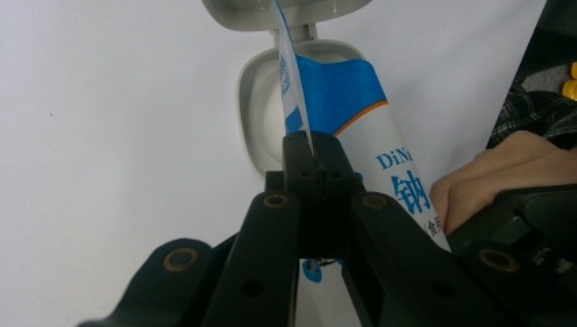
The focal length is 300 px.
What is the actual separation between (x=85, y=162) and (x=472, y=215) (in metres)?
0.292

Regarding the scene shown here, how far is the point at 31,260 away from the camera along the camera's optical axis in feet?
0.860

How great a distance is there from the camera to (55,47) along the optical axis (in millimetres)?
244

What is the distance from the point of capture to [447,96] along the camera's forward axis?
0.865 ft

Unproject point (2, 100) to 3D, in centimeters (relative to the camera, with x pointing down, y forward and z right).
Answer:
(-5.3, 24.7, -24.1)

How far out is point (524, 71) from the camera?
0.429 metres

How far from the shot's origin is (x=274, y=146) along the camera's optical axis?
0.585 ft

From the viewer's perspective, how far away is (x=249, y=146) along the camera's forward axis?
0.534ft

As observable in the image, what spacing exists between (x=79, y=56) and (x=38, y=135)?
77 millimetres

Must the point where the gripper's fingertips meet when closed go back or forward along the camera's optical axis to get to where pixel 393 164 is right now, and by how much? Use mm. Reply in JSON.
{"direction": "forward", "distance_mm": 23}

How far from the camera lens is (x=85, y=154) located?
25.5cm

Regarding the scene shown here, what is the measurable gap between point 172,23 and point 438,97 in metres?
0.240

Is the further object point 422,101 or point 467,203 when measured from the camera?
point 422,101

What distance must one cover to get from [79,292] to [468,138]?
15.01 inches

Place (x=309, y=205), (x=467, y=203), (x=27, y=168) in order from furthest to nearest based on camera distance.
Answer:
(x=27, y=168)
(x=467, y=203)
(x=309, y=205)

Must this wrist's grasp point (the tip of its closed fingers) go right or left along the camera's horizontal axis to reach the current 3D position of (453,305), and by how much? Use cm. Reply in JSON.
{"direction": "right", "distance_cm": 1.7}

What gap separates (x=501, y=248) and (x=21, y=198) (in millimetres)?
340

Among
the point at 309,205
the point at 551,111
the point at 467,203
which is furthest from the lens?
the point at 551,111

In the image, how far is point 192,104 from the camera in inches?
10.00

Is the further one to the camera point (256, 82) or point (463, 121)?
point (463, 121)

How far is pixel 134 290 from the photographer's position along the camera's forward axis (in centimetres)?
5.3

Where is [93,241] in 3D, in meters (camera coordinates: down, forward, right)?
(0.070, 0.263, -0.175)

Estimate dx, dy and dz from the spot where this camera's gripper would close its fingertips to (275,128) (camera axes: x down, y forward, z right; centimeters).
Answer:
(-2.3, 6.7, -1.8)

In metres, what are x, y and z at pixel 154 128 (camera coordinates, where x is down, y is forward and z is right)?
(-0.030, 0.255, -0.116)

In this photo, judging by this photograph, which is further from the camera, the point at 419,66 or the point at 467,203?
the point at 419,66

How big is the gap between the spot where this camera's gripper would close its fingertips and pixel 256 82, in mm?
78

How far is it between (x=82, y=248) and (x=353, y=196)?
0.281 m
